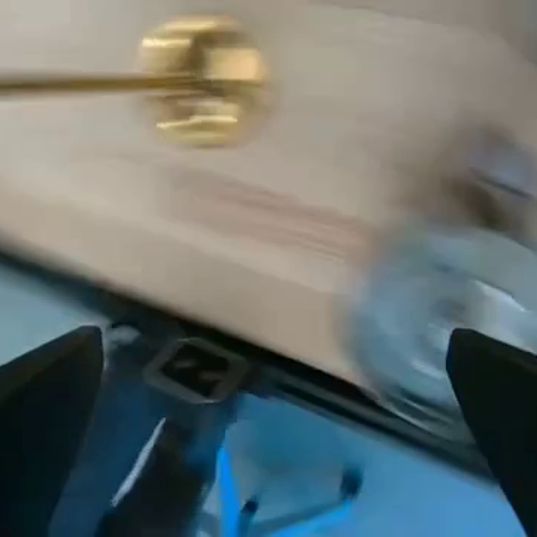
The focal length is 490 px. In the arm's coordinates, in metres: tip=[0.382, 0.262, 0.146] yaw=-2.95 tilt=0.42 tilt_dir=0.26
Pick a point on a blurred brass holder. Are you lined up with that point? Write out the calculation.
Blurred brass holder: pixel (193, 75)
Spot straight below the gripper: (382, 197)
Gap right in the image ~ -0.099 m
Gap up in the image ~ 0.056 m
Image right, in the arm's axes = (cos(yaw), sin(yaw)) = (cos(-2.95), sin(-2.95)) = (-0.982, -0.190)
Image up, in the arm's axes = (-sin(yaw), cos(yaw)) = (0.190, -0.982)
Move = gap right * image right + gap up * image up = -0.099 * (-0.982, -0.190) + 0.056 * (0.190, -0.982) = (0.108, -0.036) m
Target = tip + move = (0.382, 0.262) + (0.108, -0.036) = (0.490, 0.226) m
Distance to move = sqrt(0.108**2 + (-0.036)**2) = 0.114 m
Lined up (within 0.02 m)? 0.114 >= 0.02, so no
